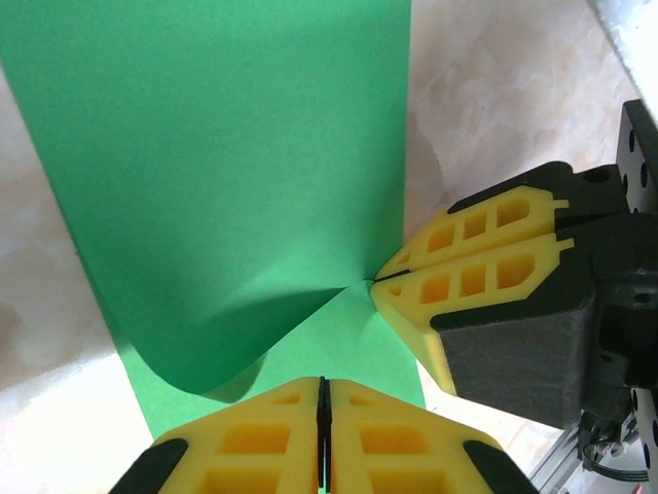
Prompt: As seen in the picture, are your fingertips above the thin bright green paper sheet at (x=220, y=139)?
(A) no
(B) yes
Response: A

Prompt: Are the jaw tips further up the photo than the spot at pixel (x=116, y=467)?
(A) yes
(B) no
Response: A

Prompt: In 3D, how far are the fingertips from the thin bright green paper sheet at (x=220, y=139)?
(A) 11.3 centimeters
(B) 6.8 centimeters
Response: B

